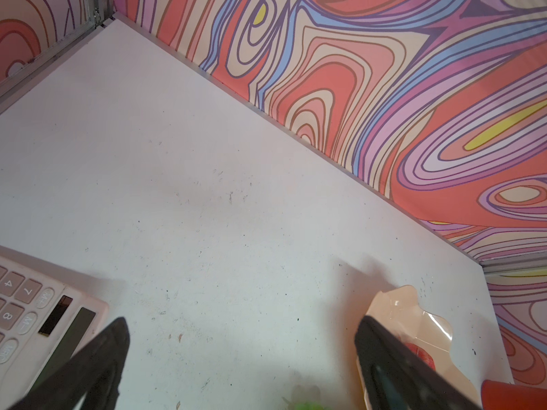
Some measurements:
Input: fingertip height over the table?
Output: Approximately 22.6cm
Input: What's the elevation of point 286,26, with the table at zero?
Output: Approximately 13.9cm
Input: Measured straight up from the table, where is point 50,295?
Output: Approximately 2.5cm
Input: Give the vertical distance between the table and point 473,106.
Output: Approximately 22.9cm
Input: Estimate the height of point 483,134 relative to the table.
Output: Approximately 21.1cm
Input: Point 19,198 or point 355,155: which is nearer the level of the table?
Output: Point 19,198
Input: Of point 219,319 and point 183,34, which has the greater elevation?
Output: Point 183,34
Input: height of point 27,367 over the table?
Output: Approximately 2.7cm
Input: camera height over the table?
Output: Approximately 32.2cm
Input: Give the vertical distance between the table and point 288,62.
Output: Approximately 9.6cm
